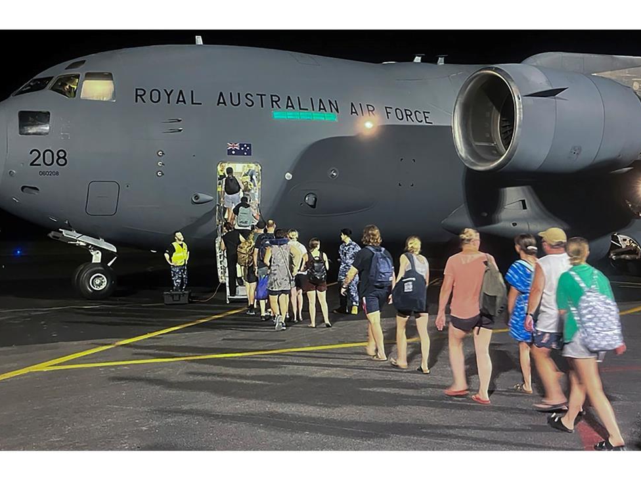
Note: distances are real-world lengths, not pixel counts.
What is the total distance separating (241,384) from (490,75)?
19.1ft

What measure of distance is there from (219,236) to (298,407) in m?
6.39

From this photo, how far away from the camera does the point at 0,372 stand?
23.6 feet

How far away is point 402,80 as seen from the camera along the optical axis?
12.9m

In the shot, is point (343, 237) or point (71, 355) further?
point (343, 237)

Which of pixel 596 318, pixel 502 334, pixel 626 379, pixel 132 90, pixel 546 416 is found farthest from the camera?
pixel 132 90

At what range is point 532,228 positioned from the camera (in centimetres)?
1154

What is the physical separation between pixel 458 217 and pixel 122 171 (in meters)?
6.08

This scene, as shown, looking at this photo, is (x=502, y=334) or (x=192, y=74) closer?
(x=502, y=334)

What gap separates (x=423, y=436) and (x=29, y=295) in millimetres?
10932

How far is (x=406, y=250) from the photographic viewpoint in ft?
23.5

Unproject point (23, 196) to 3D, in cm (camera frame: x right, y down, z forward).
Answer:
(-480, -72, 1075)

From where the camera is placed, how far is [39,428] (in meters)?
5.30

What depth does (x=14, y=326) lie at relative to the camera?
9.94 metres

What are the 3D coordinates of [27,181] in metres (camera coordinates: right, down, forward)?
(-4.68, -0.95, 10.65)

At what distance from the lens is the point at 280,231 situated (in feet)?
32.3

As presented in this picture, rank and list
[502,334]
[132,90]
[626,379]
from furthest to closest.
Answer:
[132,90]
[502,334]
[626,379]

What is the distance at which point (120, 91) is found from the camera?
36.4ft

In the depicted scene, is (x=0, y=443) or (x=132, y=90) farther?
(x=132, y=90)

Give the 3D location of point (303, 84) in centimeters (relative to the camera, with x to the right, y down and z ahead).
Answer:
(-30, -283, 1208)

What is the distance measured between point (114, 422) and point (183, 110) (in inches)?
272

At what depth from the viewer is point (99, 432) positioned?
518 centimetres

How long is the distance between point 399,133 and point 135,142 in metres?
4.75
